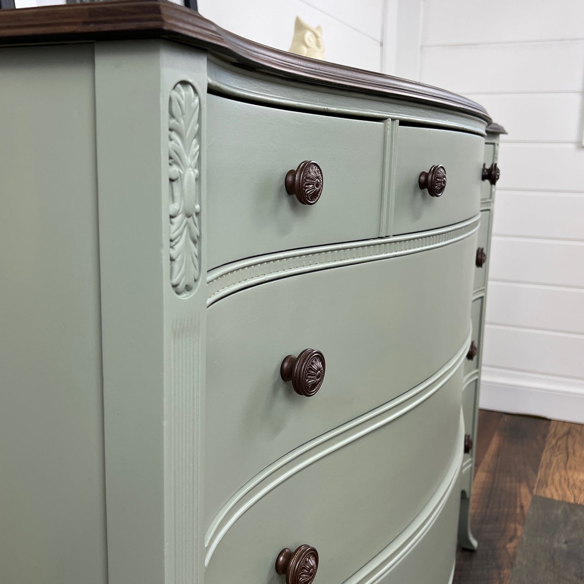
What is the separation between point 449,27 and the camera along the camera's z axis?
2558mm

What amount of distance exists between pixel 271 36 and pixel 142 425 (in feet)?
4.75

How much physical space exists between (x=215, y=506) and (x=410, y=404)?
433 millimetres

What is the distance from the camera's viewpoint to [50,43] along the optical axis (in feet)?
1.47

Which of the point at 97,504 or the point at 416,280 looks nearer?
the point at 97,504

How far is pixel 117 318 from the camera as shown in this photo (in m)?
0.46

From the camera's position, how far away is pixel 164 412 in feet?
1.49

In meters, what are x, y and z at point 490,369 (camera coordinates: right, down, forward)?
(0.83, 0.32, 2.68)

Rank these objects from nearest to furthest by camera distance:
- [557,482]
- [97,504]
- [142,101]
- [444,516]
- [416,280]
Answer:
[142,101]
[97,504]
[416,280]
[444,516]
[557,482]

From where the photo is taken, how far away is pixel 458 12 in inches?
99.7

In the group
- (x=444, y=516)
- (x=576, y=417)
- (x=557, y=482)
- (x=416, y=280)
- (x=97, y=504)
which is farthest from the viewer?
(x=576, y=417)

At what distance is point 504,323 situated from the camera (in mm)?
2637

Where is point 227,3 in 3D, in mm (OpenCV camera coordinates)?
(-146, -651, 1488)

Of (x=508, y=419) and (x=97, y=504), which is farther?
(x=508, y=419)

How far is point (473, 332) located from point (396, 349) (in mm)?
842

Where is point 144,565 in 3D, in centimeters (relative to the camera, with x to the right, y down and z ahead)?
(-11, 21, 49)

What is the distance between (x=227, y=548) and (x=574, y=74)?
236 cm

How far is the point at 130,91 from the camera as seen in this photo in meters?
0.43

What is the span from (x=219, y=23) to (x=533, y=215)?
1589mm

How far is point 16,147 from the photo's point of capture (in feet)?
1.58

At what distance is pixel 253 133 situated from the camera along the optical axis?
55cm

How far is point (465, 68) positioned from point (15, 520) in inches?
96.6
